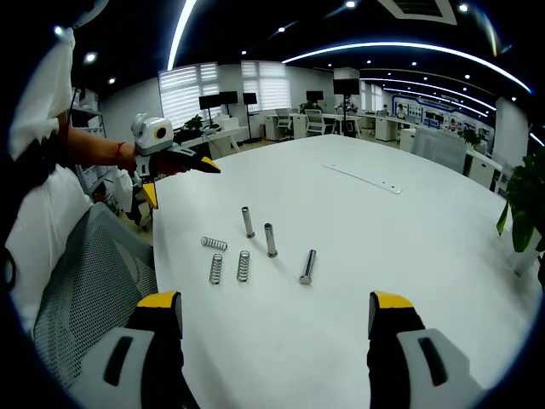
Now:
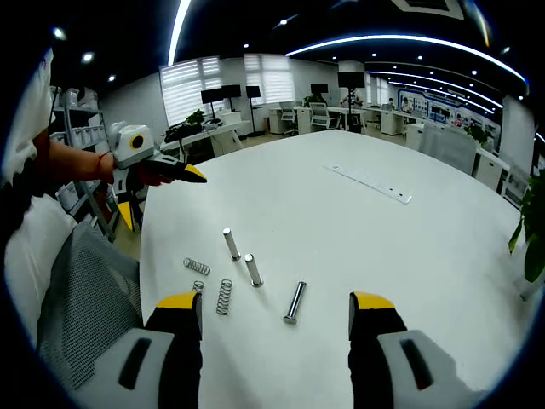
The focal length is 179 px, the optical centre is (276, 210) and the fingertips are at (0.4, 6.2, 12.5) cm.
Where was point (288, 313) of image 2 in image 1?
[303, 274]
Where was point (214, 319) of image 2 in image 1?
[234, 286]
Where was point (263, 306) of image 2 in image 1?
[279, 272]
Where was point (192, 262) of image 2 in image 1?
[210, 239]
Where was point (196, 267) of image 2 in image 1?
[213, 244]
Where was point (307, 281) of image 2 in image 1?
[317, 249]
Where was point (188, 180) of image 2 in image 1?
[203, 170]
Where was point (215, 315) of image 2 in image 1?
[235, 282]
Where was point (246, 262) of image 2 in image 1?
[266, 229]
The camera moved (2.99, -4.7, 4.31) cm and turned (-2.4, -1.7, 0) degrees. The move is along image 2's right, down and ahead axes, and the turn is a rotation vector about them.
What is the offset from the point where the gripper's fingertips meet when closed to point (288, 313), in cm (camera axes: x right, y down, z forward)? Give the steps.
In image 1: (303, 274)
Lens distortion: too large to triangulate
Depth ≈ 19.4 cm
Right of the camera ≈ 1.5 cm
Down from the camera ≈ 12.5 cm
From the fingertips = (right, down, depth) − fingertips = (1.5, 12.5, 19.4) − (0.4, 6.2, 12.5) = (1.1, 6.3, 6.9) cm
Is that point where the fingertips would close? no
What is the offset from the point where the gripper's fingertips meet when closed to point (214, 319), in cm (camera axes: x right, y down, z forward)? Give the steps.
In image 1: (234, 286)
Lens distortion: too large to triangulate
Depth ≈ 19.6 cm
Right of the camera ≈ -8.2 cm
Down from the camera ≈ 14.5 cm
From the fingertips = (right, down, depth) − fingertips = (-8.2, 14.5, 19.6) − (0.4, 6.2, 12.5) = (-8.6, 8.3, 7.1) cm
Is that point where the fingertips would close? no
